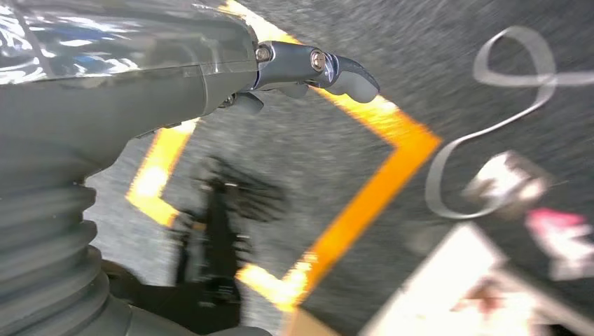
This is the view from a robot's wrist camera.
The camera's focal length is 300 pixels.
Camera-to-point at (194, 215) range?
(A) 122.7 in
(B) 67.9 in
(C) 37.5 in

C

